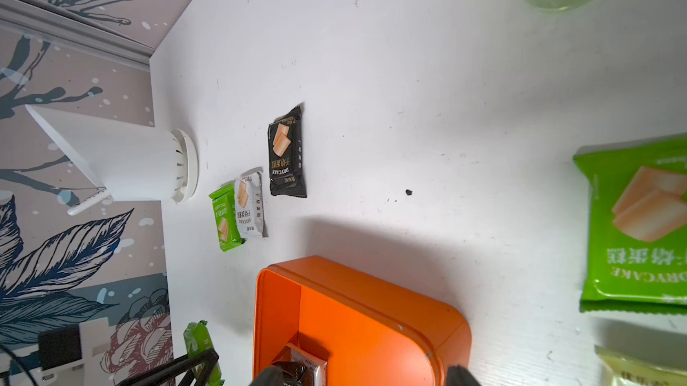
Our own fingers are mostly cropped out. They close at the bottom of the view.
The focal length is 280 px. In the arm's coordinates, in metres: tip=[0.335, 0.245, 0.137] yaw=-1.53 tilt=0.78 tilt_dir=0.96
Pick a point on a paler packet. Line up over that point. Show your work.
Paler packet: at (320, 384)
Spot straight below the gripper: (472, 297)
Error right in the image ≈ -0.142 m
Error up in the image ≈ -0.105 m
Image right, in the arm's axes = (cos(yaw), sin(yaw)) = (cos(-1.53), sin(-1.53)) = (0.041, -0.999)
Image up, in the arm's axes = (-sin(yaw), cos(yaw)) = (0.999, 0.041)
Move = error right × image right + error up × image up = -0.142 × (0.041, -0.999) + (-0.105) × (0.999, 0.041) = (-0.111, 0.138) m
Goal = tip + move = (0.335, 0.245) + (-0.111, 0.138) = (0.224, 0.383) m
Distance to move = √((-0.111)² + 0.138²) = 0.177 m
Lined up before the move (within 0.02 m)? 0.177 ≥ 0.02, so no
